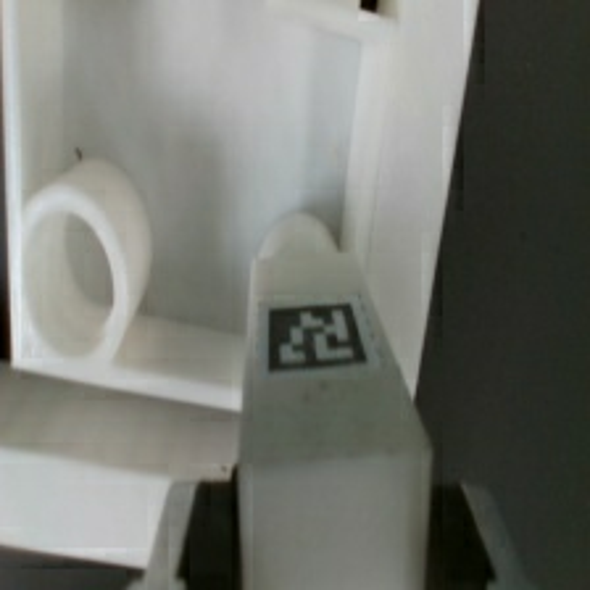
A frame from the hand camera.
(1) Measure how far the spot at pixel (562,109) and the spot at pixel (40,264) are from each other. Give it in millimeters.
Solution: 176 millimeters
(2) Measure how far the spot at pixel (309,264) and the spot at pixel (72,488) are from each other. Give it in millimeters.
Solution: 86 millimeters
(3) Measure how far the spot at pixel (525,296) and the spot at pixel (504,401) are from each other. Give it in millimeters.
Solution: 26 millimeters
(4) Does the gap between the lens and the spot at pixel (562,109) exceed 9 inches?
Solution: no
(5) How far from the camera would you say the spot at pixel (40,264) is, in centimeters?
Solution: 12.6 centimeters
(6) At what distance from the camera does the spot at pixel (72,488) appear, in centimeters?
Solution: 13.0 centimeters
